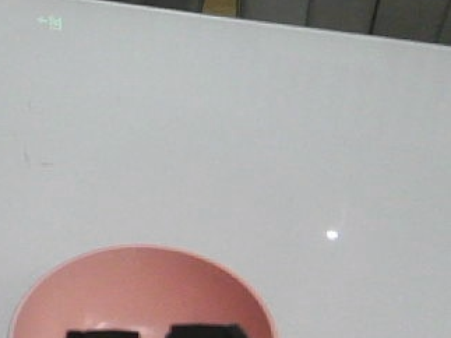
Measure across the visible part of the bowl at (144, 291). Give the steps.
Real span ~ 13.3 cm
Edge pixels: (10, 334), (257, 296)
Span in the image = sqrt((257 - 10)**2 + (334 - 296)**2) = 250 px
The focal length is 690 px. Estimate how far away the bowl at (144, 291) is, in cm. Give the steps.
Distance from the camera = focal length * real span / span in the image = 690 * 13.3 / 250 = 36.7 cm
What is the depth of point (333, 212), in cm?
53.3
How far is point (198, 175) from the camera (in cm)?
57.2
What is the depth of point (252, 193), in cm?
55.3
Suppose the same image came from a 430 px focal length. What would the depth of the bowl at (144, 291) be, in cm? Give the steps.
Distance from the camera = focal length * real span / span in the image = 430 * 13.3 / 250 = 22.9 cm
